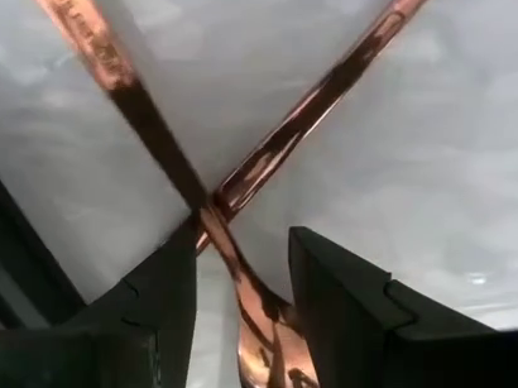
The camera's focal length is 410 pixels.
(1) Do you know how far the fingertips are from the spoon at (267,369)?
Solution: 1.9 inches
